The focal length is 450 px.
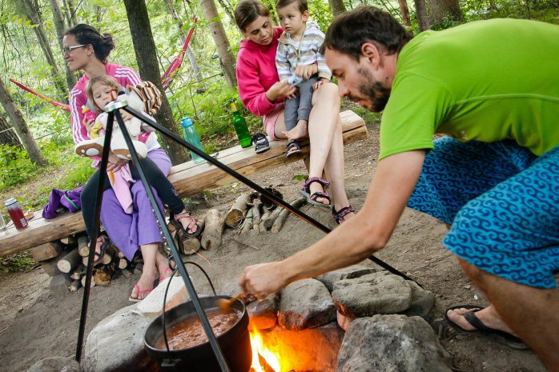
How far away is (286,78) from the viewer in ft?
12.6

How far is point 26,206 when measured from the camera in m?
7.67

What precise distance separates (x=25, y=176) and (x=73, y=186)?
3166 mm

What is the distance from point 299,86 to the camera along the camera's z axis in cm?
387

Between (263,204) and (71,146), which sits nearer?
(263,204)

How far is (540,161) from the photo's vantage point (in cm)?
159

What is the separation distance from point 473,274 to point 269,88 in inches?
114

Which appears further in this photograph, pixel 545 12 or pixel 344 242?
pixel 545 12

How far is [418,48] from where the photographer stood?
163cm

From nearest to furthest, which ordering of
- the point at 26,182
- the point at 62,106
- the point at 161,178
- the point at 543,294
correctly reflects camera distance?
the point at 543,294 < the point at 161,178 < the point at 62,106 < the point at 26,182

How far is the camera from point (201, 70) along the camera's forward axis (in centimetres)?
1062

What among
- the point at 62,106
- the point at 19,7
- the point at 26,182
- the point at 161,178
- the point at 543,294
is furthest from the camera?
the point at 19,7

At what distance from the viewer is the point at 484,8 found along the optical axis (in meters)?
9.21

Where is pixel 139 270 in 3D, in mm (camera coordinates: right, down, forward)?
(-1362, 829, 4399)

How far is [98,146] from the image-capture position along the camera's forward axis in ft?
12.3

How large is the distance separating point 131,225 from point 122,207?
0.58 feet

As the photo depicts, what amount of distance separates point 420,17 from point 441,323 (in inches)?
149

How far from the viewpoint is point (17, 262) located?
561cm

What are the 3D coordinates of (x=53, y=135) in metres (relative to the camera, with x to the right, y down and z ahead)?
(-6.85, -1.52, 13.73)

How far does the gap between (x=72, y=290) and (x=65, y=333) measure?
30.7 inches

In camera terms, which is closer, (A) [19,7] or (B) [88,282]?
(B) [88,282]

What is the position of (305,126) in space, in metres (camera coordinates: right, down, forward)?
(0.22, -0.51, 3.83)

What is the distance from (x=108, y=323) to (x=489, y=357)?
226 centimetres
